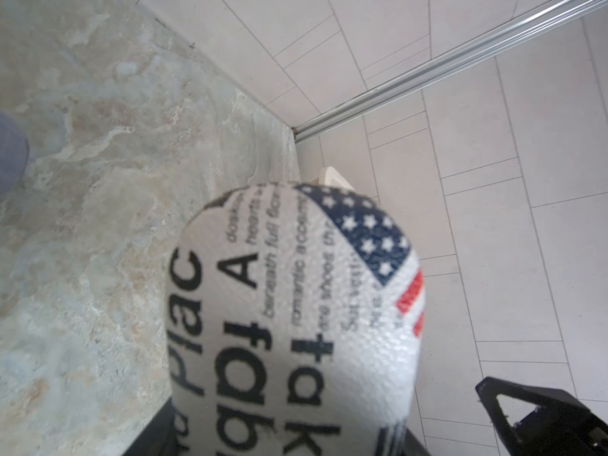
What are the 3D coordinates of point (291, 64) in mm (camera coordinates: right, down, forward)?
(-28, -296, 509)

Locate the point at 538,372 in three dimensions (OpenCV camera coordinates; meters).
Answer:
(0.438, 0.255, 0.526)

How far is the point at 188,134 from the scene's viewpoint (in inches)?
13.40

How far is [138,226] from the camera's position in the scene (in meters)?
0.25

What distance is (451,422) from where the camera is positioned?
574mm

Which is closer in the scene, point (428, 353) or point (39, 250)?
point (39, 250)

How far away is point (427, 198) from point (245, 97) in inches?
17.35

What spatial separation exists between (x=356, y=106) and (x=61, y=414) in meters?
0.71

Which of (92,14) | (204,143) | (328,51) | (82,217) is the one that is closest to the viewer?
(82,217)

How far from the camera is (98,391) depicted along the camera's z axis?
0.19 metres

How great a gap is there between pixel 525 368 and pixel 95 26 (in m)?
0.83

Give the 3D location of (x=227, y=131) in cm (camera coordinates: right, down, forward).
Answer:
(-12.9, -14.8, 41.9)

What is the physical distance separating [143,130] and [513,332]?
0.71m

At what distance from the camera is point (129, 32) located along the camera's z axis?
29.0cm

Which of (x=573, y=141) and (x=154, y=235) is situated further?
(x=573, y=141)

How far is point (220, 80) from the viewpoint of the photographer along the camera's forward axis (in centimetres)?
43.0

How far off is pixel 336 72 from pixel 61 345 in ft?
1.98

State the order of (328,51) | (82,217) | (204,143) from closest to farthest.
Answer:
(82,217), (204,143), (328,51)

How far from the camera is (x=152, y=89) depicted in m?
0.30

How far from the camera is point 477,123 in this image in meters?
0.58

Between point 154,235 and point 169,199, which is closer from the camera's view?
point 154,235

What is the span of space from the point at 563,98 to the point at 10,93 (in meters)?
0.79

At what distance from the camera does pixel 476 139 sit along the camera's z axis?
58.2cm
